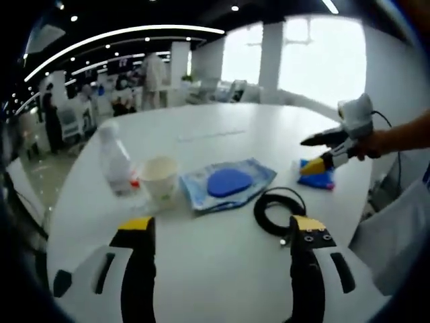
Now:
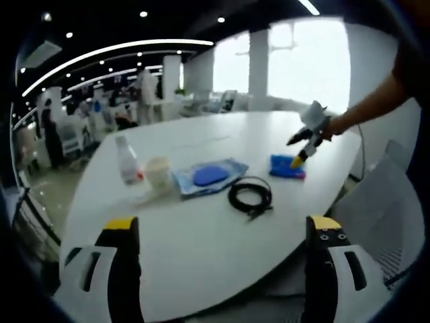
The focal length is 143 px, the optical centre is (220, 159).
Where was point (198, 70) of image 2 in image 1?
[207, 59]
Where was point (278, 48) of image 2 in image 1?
[293, 42]
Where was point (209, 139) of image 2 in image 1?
[222, 132]
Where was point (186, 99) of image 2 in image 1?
[193, 86]
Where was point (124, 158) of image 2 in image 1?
[112, 158]
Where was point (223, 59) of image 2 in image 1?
[234, 49]
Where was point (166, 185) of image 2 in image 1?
[171, 198]
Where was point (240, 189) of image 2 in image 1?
[269, 202]
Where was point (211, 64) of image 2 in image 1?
[221, 53]
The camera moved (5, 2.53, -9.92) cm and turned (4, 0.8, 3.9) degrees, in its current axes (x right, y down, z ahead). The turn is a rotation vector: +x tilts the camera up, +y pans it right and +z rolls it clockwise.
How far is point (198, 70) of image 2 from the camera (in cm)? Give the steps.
Same point in image 1: (207, 59)
Lens distortion: too large to triangulate
Estimated depth ≈ 476.9 cm
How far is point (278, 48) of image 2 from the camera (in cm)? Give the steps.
Same point in image 1: (293, 42)
Lens distortion: too large to triangulate
Estimated depth ≈ 206.8 cm
